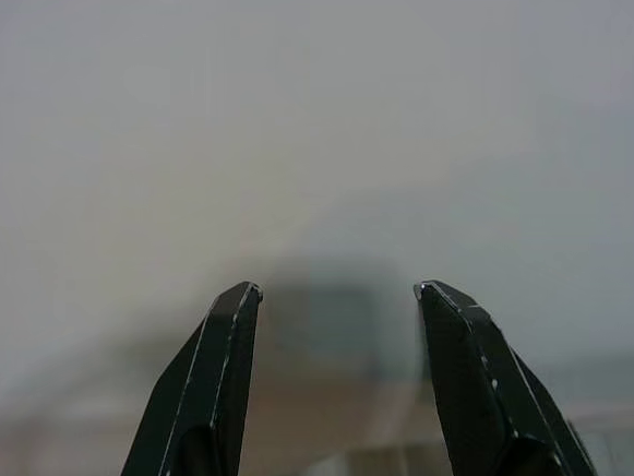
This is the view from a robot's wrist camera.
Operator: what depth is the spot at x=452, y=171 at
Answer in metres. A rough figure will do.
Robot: About 0.12 metres.
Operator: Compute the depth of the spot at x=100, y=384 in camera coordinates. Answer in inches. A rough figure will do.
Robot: About 4 inches.
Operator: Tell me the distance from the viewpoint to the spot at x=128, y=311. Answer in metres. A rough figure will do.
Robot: About 0.11 metres.
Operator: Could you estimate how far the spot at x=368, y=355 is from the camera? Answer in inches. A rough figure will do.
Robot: About 4 inches.
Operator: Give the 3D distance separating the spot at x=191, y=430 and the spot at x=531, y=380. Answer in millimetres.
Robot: About 54 millimetres.
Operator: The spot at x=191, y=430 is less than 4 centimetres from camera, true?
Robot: No.
